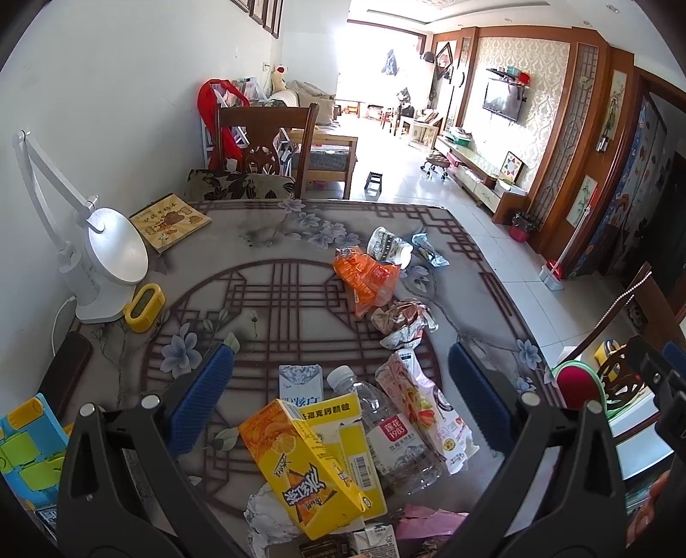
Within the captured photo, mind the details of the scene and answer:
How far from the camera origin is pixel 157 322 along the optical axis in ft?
1.140

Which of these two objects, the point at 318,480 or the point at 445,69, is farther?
the point at 445,69

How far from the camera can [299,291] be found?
43.9cm

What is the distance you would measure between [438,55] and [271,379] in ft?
18.453

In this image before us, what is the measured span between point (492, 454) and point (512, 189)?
276.9 centimetres

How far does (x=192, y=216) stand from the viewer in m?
0.563

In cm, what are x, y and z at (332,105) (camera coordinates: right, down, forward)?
(-11.9, -219.3, 304.7)

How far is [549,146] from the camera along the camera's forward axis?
1.751 m

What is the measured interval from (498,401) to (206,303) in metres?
0.425

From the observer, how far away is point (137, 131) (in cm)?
48.9

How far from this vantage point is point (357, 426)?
231mm

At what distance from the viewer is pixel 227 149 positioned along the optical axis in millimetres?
944

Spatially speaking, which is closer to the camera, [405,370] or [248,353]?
[405,370]

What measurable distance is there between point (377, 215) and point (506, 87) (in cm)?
319.4

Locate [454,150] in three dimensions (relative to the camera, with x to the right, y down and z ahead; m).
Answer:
(1.541, -1.613, 3.102)

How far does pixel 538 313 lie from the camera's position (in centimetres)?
150.8

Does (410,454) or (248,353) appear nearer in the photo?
(410,454)
